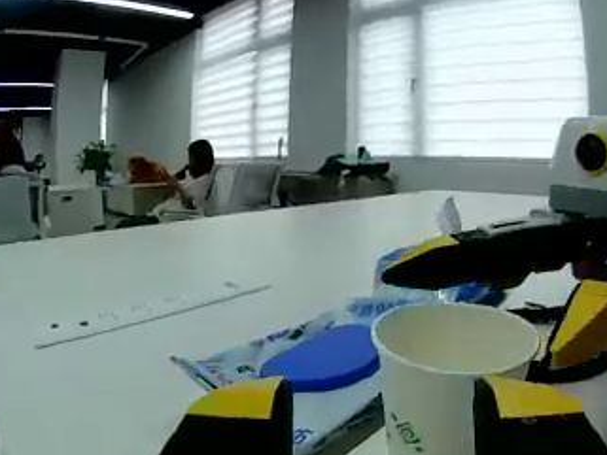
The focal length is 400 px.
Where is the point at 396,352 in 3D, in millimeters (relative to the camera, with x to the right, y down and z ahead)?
(41, 59, 178)

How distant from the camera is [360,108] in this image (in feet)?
9.805

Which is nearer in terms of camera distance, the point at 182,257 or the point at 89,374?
the point at 89,374

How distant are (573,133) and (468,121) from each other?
243.2 centimetres

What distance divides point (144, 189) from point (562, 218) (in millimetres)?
3261

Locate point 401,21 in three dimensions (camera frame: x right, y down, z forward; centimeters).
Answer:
(67.2, -152.1, 261.8)

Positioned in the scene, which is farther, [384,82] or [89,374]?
[384,82]

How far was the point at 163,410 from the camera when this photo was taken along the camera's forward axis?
9.47 inches

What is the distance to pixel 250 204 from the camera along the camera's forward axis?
2.978m

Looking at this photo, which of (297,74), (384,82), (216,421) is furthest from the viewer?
(297,74)

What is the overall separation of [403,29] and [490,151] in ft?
3.754

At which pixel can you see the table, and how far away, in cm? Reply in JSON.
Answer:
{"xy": [137, 380], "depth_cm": 27.7}

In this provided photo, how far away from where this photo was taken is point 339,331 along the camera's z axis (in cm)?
32.4

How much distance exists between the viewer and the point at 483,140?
90.89 inches

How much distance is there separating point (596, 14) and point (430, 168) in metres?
1.521

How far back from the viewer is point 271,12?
143.11 inches

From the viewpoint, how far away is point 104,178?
3.289 metres

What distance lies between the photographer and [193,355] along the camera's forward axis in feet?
1.056
